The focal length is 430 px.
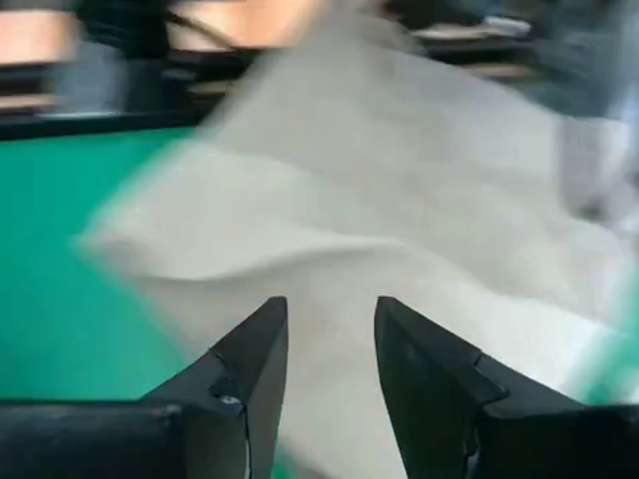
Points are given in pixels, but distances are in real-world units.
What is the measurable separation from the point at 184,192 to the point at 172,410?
306 millimetres

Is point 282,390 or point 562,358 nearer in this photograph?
point 282,390

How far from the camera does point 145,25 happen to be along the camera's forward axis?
0.912 feet

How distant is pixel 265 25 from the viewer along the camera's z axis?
437mm

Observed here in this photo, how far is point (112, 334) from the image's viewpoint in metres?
0.268

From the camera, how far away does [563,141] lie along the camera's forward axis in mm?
361

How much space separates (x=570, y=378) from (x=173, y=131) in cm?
33.9

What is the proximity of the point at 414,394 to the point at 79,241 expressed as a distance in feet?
0.928

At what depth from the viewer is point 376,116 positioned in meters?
0.371

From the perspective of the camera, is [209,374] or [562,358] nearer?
[209,374]

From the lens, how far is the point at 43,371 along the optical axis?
0.253m

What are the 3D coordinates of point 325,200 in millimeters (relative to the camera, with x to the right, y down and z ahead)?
(4, -30, 327)

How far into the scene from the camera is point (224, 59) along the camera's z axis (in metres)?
0.383

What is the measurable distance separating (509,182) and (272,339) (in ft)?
1.047

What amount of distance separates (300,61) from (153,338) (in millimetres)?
266

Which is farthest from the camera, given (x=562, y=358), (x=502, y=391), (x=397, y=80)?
(x=397, y=80)

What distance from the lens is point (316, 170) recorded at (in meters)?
0.341

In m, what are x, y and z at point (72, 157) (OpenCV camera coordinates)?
(-0.198, -0.066, 0.332)

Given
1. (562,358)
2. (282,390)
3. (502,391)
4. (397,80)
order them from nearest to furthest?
(502,391)
(282,390)
(562,358)
(397,80)

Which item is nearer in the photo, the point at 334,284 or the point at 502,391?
the point at 502,391

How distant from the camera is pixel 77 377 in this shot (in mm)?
254

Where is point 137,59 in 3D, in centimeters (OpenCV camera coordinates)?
(-13.1, -13.0, 30.2)

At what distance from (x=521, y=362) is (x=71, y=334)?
28.8cm
